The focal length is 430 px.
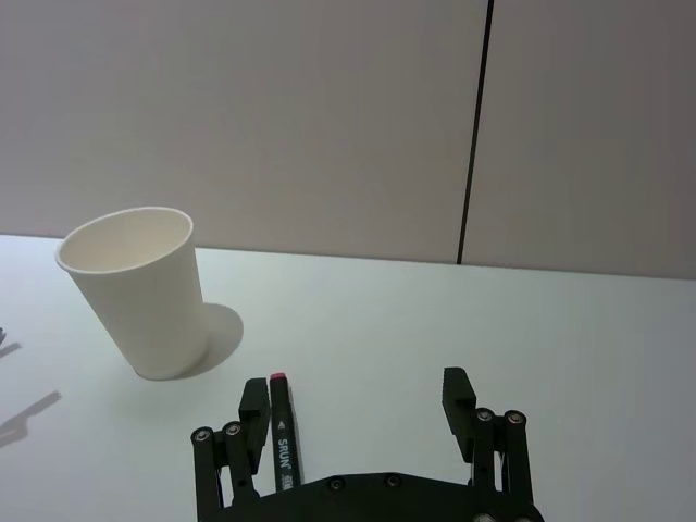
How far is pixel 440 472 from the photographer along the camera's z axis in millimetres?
267

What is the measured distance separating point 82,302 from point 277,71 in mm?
292

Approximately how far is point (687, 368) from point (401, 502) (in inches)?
13.17

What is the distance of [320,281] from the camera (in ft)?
1.407

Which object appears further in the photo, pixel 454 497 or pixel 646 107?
pixel 646 107

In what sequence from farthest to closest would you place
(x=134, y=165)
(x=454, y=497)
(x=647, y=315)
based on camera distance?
(x=134, y=165) → (x=647, y=315) → (x=454, y=497)

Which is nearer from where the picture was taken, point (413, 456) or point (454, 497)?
point (454, 497)

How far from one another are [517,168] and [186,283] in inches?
11.27

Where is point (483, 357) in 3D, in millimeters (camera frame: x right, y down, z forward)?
(110, 76, 341)

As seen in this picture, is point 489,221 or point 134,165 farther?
point 134,165

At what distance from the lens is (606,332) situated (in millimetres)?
357

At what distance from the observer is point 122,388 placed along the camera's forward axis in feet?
1.081

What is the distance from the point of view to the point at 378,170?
39.7 cm

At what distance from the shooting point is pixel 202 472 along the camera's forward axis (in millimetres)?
130

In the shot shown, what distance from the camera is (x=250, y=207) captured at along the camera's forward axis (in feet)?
1.472

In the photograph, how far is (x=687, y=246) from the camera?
38.0cm

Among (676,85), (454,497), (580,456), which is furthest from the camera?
(676,85)

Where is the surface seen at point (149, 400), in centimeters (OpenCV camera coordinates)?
(-14.7, 10.4, 31.9)

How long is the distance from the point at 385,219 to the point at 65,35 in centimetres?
33.4

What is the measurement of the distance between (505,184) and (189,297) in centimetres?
28.1

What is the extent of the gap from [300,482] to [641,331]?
303mm

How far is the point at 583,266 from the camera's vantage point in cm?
41.3

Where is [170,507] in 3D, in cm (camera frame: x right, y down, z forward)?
(-10.5, 14.7, 25.4)
